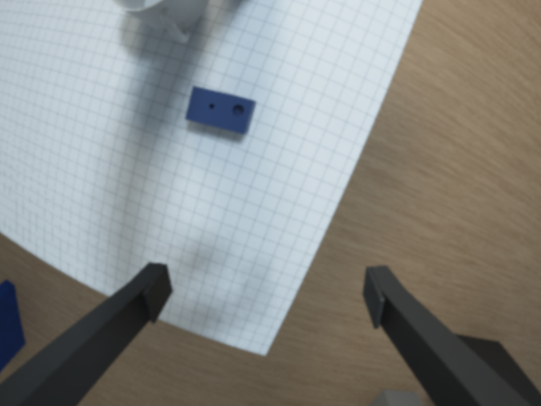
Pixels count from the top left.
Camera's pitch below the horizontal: 74 degrees
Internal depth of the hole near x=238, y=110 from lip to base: 0.5in
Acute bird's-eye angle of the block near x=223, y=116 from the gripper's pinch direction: 16 degrees
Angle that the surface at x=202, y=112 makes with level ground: 1 degree
